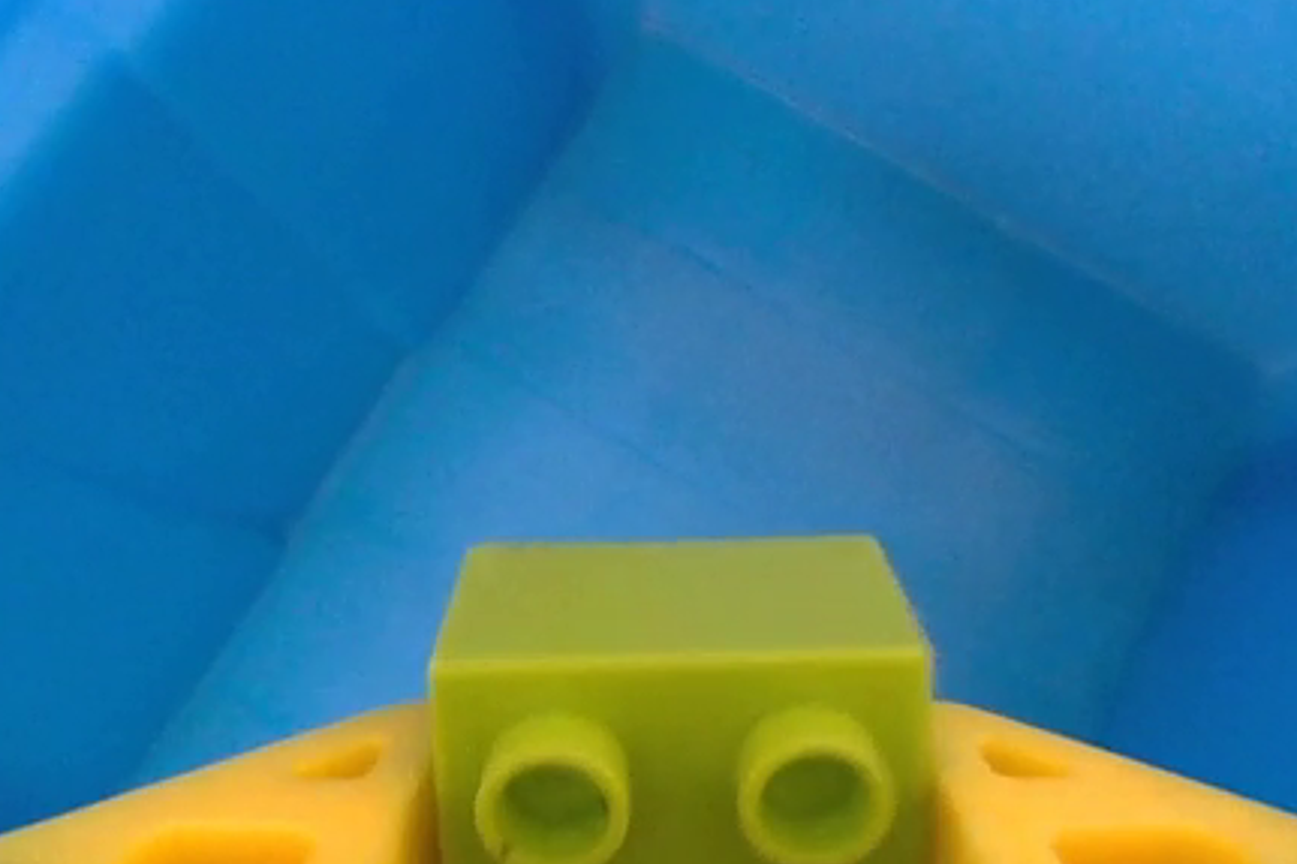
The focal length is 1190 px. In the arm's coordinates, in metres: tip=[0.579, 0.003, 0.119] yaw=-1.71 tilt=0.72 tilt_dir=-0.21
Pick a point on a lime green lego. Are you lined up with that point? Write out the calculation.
Lime green lego: pixel (681, 727)
Spot straight below the gripper: (677, 760)
Gap right in the picture ≈ -0.001 m
Gap up in the picture ≈ 0.004 m
Picture right, in the arm's axes = (cos(yaw), sin(yaw)) = (cos(-1.71), sin(-1.71)) = (-0.139, -0.990)
Picture up, in the arm's axes = (-sin(yaw), cos(yaw)) = (0.990, -0.139)
Move = gap right * picture right + gap up * picture up = -0.001 * (-0.139, -0.990) + 0.004 * (0.990, -0.139) = (0.004, 0.000) m
Target = tip + move = (0.579, 0.003) + (0.004, 0.000) = (0.583, 0.003) m
Length of the move = sqrt(0.004^2 + 0.000^2) = 0.004 m
Lined up (within 0.02 m)? 0.004 < 0.02, so yes
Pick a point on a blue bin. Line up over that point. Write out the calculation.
Blue bin: pixel (982, 79)
Spot straight below the gripper: (677, 760)
Gap right in the picture ≈ 0.048 m
Gap up in the picture ≈ 0.089 m
Picture right, in the arm's axes = (cos(yaw), sin(yaw)) = (cos(-1.71), sin(-1.71)) = (-0.139, -0.990)
Picture up, in the arm's axes = (-sin(yaw), cos(yaw)) = (0.990, -0.139)
Move = gap right * picture right + gap up * picture up = 0.048 * (-0.139, -0.990) + 0.089 * (0.990, -0.139) = (0.081, -0.060) m
Target = tip + move = (0.579, 0.003) + (0.081, -0.060) = (0.660, -0.057) m
Length of the move = sqrt(0.081^2 + (-0.060)^2) = 0.101 m
Lined up already (within 0.02 m)? 0.101 >= 0.02, so no
